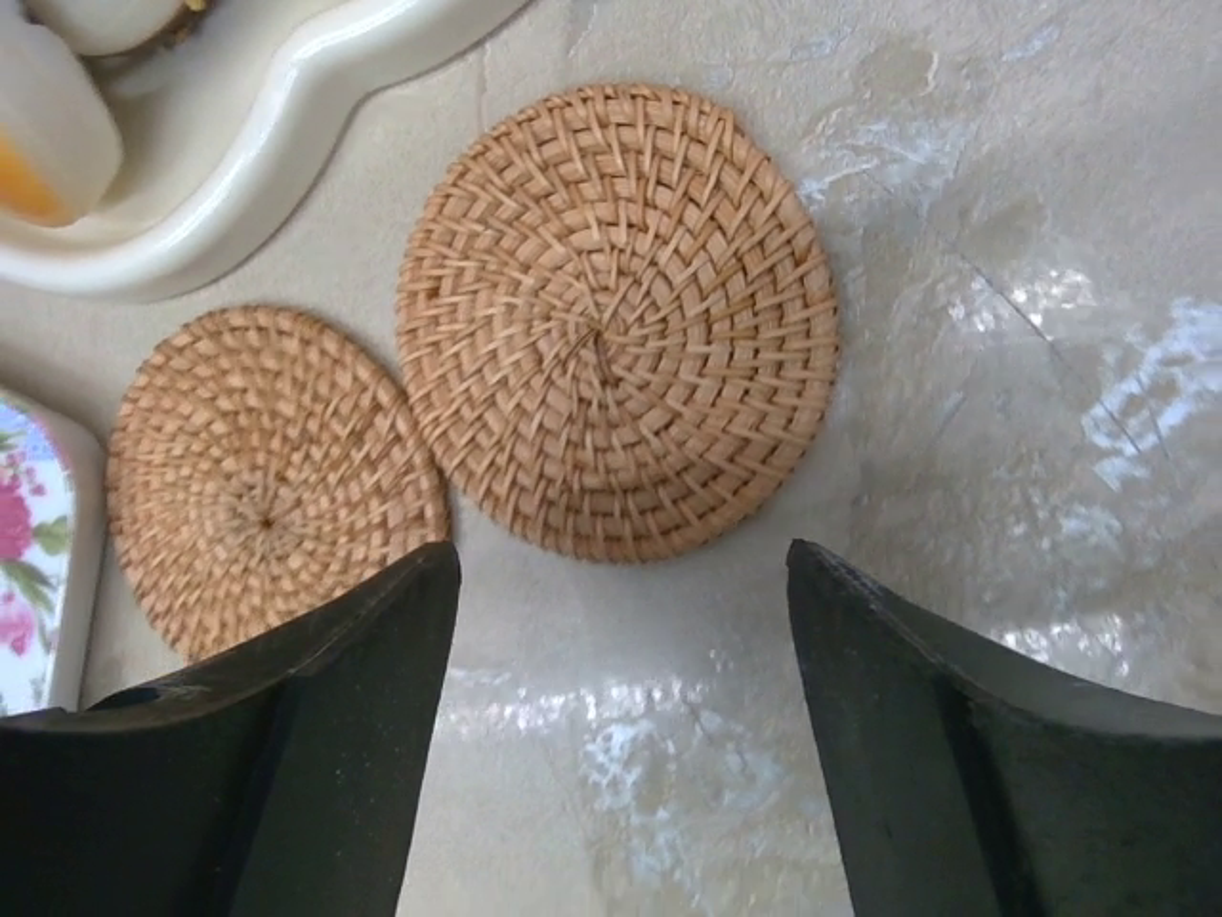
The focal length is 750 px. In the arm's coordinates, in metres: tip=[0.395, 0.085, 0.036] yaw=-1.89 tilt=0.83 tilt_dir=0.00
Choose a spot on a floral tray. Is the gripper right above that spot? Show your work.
Floral tray: at (52, 520)
Spot straight below the gripper: (641, 546)
Gap right in the image ≈ -0.182 m
Gap up in the image ≈ -0.005 m (as if seen from straight overhead; perspective puts the point's pixel above the landing spot)
Image right, in the arm's axes = (cos(yaw), sin(yaw)) = (cos(-1.89), sin(-1.89)) = (-0.314, -0.949)
Image up, in the arm's axes = (-sin(yaw), cos(yaw)) = (0.949, -0.314)
Move = gap right * image right + gap up * image up = -0.182 * (-0.314, -0.949) + (-0.005) * (0.949, -0.314) = (0.052, 0.174) m
New position = tip + move = (0.395, 0.085) + (0.052, 0.174) = (0.447, 0.259) m
Length of the move = sqrt(0.052^2 + 0.174^2) = 0.182 m
Lined up (within 0.02 m)? 0.182 >= 0.02, so no
